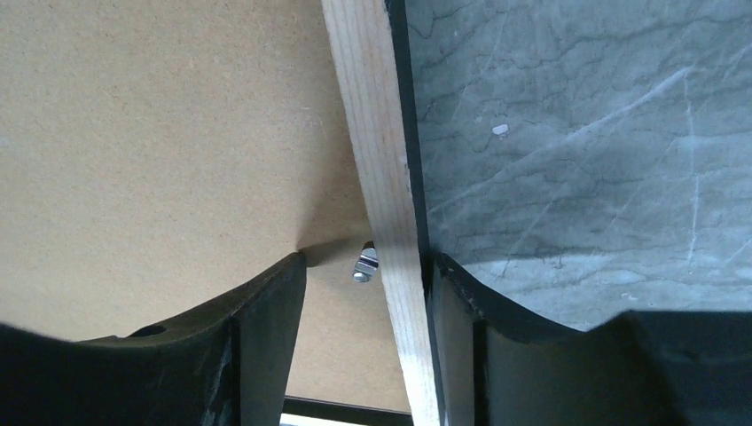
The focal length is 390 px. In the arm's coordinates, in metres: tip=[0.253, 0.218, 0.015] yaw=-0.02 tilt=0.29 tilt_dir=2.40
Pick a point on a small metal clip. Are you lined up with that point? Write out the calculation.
Small metal clip: at (366, 265)
Spot straight below the gripper: (368, 259)
Gap right in the image: about 0.000 m
Gap up in the image: about -0.001 m
Image right, in the arm's axes = (cos(yaw), sin(yaw)) = (cos(-0.02), sin(-0.02)) = (1.000, -0.020)
Image up, in the arm's axes = (-sin(yaw), cos(yaw)) = (0.020, 1.000)
Move = gap right * image right + gap up * image up = 0.000 * (1.000, -0.020) + (-0.001) * (0.020, 1.000) = (0.000, -0.001) m
New position = tip + move = (0.253, 0.218) + (0.000, -0.001) = (0.253, 0.217) m
Distance to move = sqrt(0.000^2 + (-0.001)^2) = 0.001 m
Lined up (within 0.02 m)? 0.001 < 0.02, so yes
